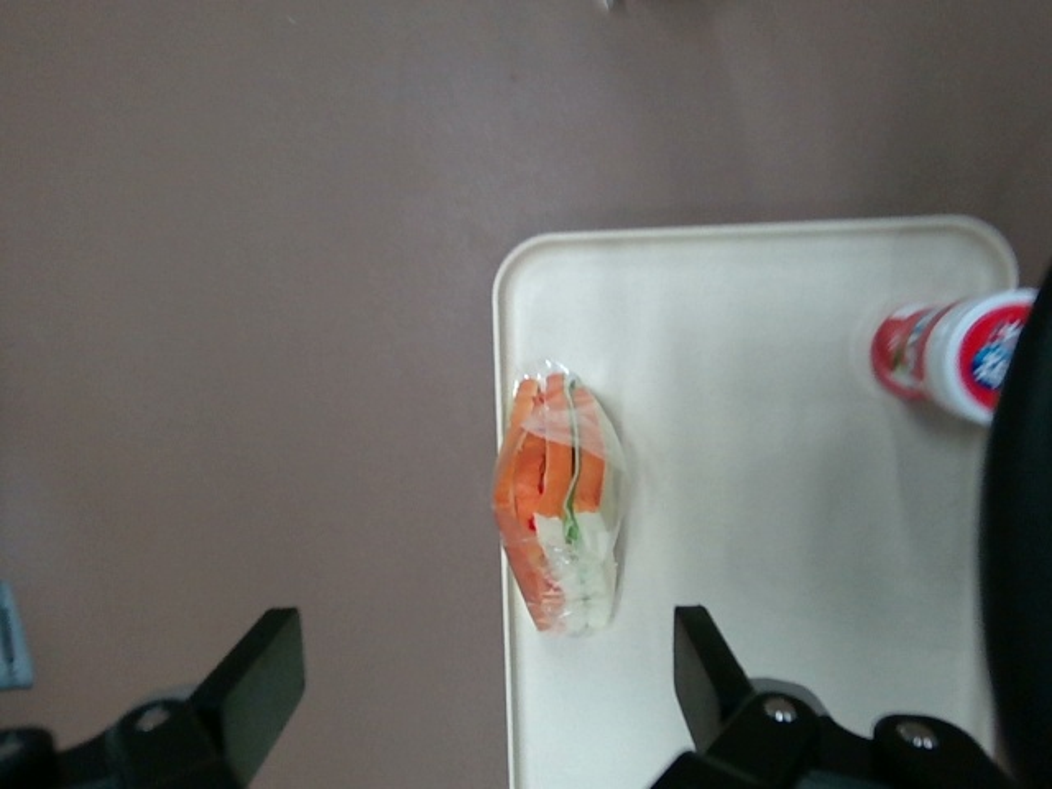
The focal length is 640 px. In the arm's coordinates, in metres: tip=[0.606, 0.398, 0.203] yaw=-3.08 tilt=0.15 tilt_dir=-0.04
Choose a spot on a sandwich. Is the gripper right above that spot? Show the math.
Sandwich: at (562, 512)
Spot straight below the gripper: (558, 480)
Offset right in the picture: about 0.002 m
Offset up in the picture: about -0.014 m
Picture right, in the arm's axes = (cos(yaw), sin(yaw)) = (cos(-3.08), sin(-3.08)) = (-0.998, -0.062)
Picture up, in the arm's axes = (-sin(yaw), cos(yaw)) = (0.062, -0.998)
Move = offset right * picture right + offset up * picture up = 0.002 * (-0.998, -0.062) + (-0.014) * (0.062, -0.998) = (-0.003, 0.014) m
Target = tip + move = (0.606, 0.398) + (-0.003, 0.014) = (0.603, 0.412) m
Distance to move = sqrt((-0.003)^2 + 0.014^2) = 0.014 m
Lined up (within 0.02 m)? 0.014 < 0.02, so yes
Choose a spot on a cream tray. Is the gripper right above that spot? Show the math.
Cream tray: at (775, 428)
Spot straight below the gripper: (558, 480)
Offset right in the picture: about 0.110 m
Offset up in the picture: about 0.010 m
Picture right, in the arm's axes = (cos(yaw), sin(yaw)) = (cos(-3.08), sin(-3.08)) = (-0.998, -0.062)
Picture up, in the arm's axes = (-sin(yaw), cos(yaw)) = (0.062, -0.998)
Move = offset right * picture right + offset up * picture up = 0.110 * (-0.998, -0.062) + 0.010 * (0.062, -0.998) = (-0.109, -0.017) m
Target = tip + move = (0.606, 0.398) + (-0.109, -0.017) = (0.497, 0.381) m
Distance to move = sqrt((-0.109)^2 + (-0.017)^2) = 0.110 m
Lined up (within 0.02 m)? 0.110 >= 0.02, so no
